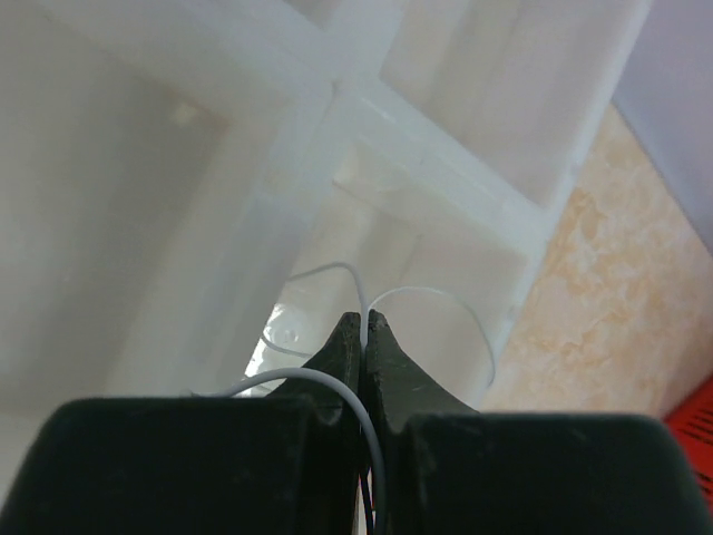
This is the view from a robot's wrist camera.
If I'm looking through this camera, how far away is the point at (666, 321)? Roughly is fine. 17 inches
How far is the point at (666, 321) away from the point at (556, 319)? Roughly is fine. 7 inches
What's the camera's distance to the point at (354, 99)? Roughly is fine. 5 inches
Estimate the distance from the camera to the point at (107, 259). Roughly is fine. 7 inches
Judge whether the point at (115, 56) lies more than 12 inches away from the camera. no
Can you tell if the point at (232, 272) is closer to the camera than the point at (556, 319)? yes
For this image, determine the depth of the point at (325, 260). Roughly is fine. 9 inches
